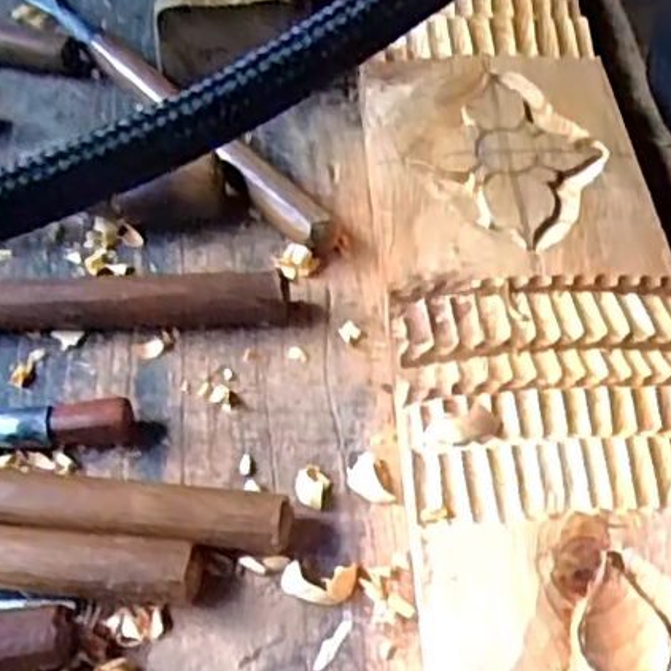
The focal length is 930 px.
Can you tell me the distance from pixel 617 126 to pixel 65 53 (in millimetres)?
240

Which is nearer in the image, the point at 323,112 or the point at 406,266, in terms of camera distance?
the point at 406,266

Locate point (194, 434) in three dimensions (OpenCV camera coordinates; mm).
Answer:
(-47, 33, 311)

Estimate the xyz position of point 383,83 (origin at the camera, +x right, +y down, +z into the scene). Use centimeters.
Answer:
(1.9, -10.1, 37.2)

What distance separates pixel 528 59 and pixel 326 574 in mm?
225

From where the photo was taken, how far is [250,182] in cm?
36.0

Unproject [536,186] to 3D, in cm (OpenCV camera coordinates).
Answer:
(7.3, -5.4, 33.6)

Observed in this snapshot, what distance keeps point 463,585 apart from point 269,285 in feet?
0.417

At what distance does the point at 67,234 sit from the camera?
365 millimetres

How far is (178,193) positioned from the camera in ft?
1.140

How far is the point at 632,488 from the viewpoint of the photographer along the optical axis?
0.267 m

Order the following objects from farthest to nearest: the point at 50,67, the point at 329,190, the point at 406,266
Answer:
the point at 50,67 > the point at 329,190 > the point at 406,266

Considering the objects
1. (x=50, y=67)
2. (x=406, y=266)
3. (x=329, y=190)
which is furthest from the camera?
(x=50, y=67)

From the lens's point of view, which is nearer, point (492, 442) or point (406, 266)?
point (492, 442)

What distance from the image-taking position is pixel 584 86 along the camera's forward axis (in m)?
0.373

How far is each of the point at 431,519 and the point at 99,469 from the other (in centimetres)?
11.1

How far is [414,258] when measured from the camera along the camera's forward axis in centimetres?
31.7

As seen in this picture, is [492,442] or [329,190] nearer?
[492,442]

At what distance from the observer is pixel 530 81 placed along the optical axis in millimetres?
368

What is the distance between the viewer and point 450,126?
357mm

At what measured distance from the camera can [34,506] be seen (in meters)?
0.281

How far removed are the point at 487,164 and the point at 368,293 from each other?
6.5 centimetres

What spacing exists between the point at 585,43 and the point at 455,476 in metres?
0.214
